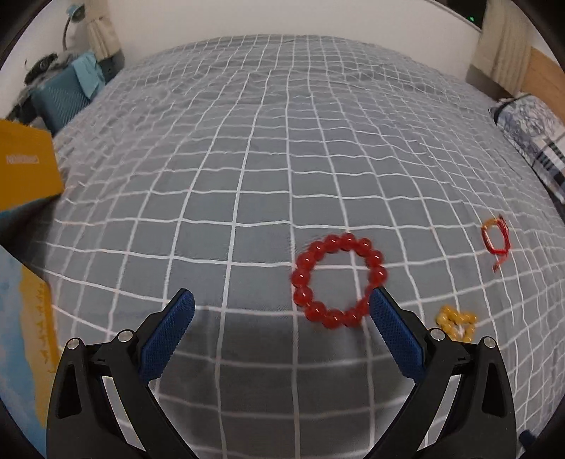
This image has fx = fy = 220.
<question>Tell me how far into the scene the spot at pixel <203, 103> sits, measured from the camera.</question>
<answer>Somewhere near 36.3 cm.</answer>
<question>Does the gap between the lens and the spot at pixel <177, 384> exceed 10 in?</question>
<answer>no</answer>
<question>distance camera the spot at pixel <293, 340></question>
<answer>The depth is 12.8 cm.</answer>
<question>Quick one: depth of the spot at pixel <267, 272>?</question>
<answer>I'd say 15.6 cm.</answer>
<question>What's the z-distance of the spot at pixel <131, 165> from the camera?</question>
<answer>23.8 cm from the camera.</answer>
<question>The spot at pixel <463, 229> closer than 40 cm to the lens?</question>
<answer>yes</answer>
